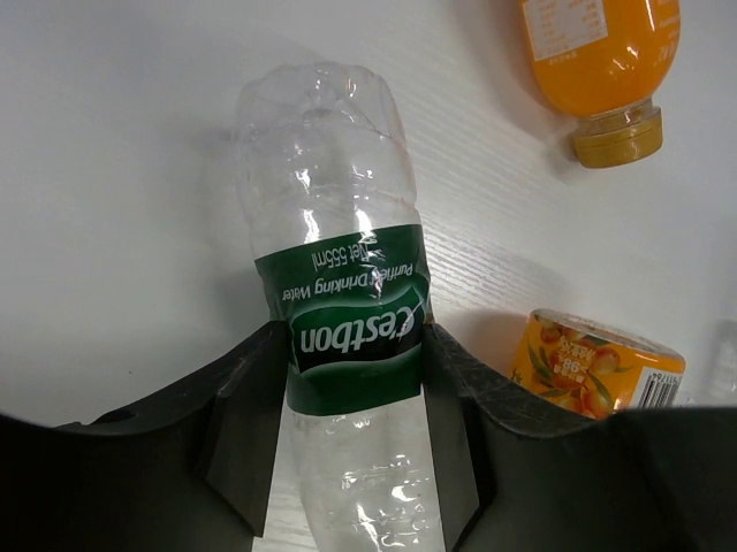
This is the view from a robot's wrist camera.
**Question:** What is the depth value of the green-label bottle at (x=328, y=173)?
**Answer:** 5.6in

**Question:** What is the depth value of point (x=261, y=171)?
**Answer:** 5.7in

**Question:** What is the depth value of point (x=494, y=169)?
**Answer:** 9.0in

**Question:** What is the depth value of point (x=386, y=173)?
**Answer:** 5.8in

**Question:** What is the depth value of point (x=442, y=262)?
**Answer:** 8.5in

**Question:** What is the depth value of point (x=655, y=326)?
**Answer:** 10.4in

